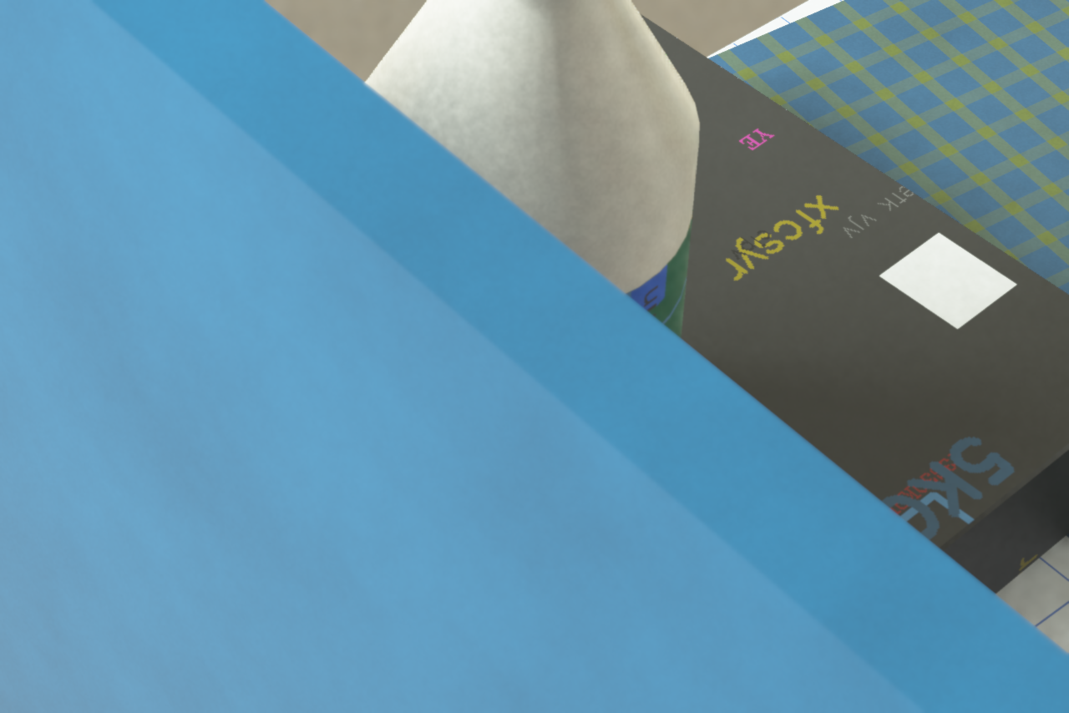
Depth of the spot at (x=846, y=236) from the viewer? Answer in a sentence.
The spot at (x=846, y=236) sits about 28.2 inches away.
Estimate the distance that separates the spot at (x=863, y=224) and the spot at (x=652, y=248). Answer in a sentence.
It comes to 5.7 inches.
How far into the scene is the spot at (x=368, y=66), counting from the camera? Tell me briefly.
49.7 inches.
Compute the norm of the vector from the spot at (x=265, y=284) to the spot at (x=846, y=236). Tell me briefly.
~11.5 inches
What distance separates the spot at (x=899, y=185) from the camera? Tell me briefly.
Depth: 28.7 inches.
